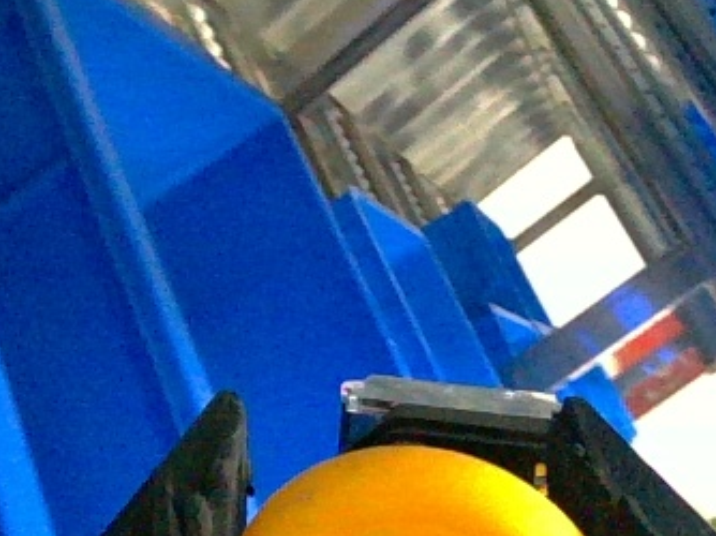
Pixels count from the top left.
The spot at x=412, y=492 appears at a camera distance of 3.1 inches.
The distance separating the spot at x=232, y=466 and the spot at x=133, y=517 is roughly 0.5 inches.
Of the spot at x=133, y=517 and the spot at x=125, y=260, the one in front from the camera's view is the spot at x=133, y=517.
Looking through the camera, the spot at x=348, y=517 is about 3.1 inches away.
The distance from the camera to the spot at x=82, y=142 is 15.9 inches.
